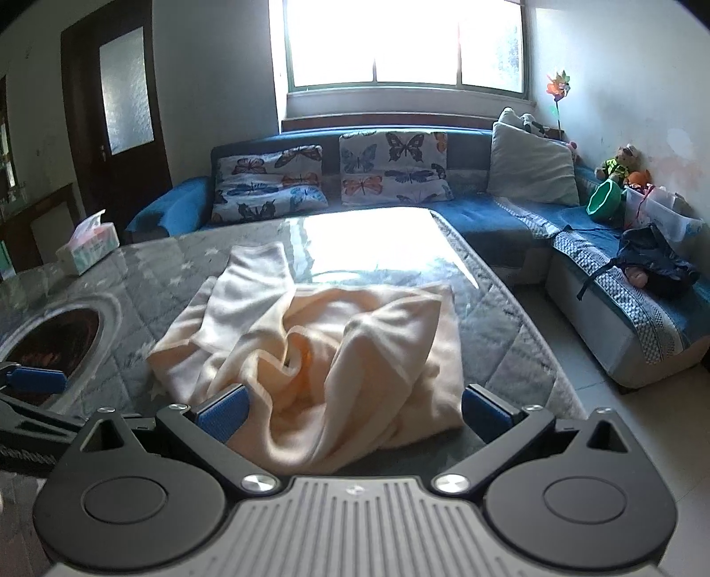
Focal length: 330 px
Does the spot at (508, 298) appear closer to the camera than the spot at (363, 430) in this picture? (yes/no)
No

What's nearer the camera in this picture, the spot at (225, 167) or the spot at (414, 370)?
The spot at (414, 370)

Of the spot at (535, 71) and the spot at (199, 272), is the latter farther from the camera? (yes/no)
No

